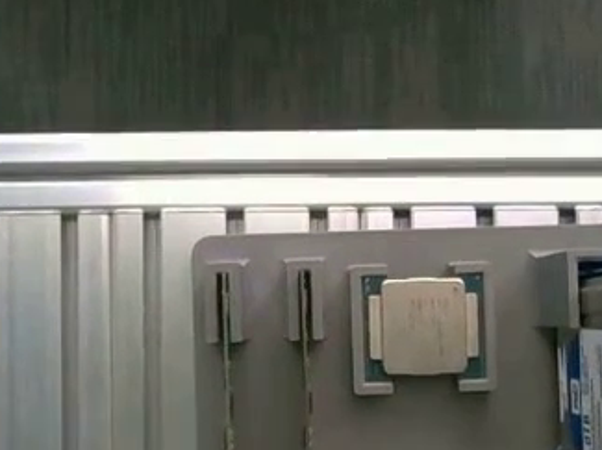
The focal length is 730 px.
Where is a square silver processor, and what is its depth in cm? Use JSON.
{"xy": [423, 312], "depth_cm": 32.7}
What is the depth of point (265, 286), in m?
0.342
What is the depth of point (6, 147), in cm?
35.0
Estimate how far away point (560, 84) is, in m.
1.208
